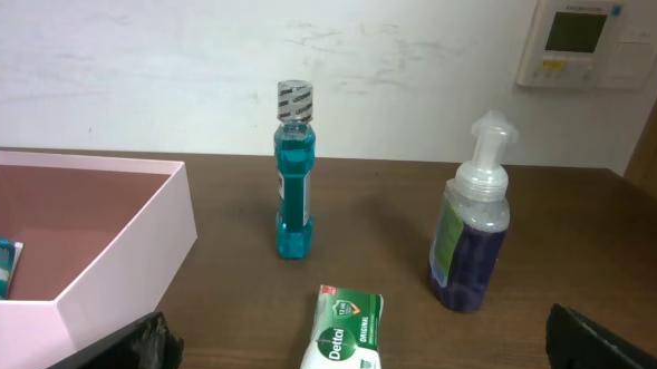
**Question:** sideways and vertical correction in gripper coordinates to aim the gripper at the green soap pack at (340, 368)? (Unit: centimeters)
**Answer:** It's 0.3 centimeters left and 13.3 centimeters down.

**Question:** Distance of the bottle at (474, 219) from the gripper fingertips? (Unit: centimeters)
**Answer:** Roughly 22.7 centimeters.

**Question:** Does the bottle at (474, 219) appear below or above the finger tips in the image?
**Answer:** In the image, the bottle at (474, 219) is above the finger tips.

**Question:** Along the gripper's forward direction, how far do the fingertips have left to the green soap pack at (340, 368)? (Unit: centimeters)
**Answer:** Something like 10.2 centimeters.

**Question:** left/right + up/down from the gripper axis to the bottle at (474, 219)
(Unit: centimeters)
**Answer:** You'd move 10.5 centimeters right and 6.6 centimeters down.

